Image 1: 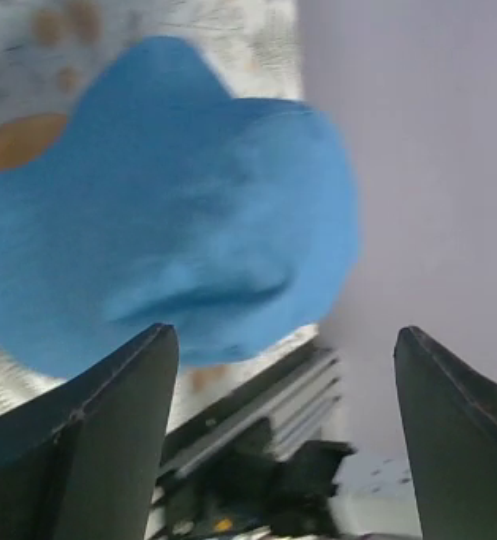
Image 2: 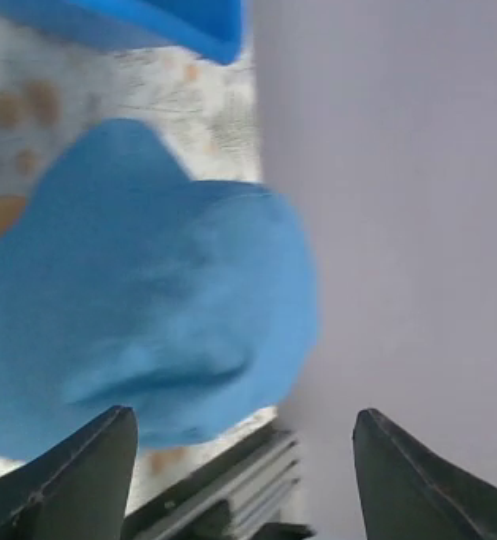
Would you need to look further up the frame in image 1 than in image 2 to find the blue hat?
yes
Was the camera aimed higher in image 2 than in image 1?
yes
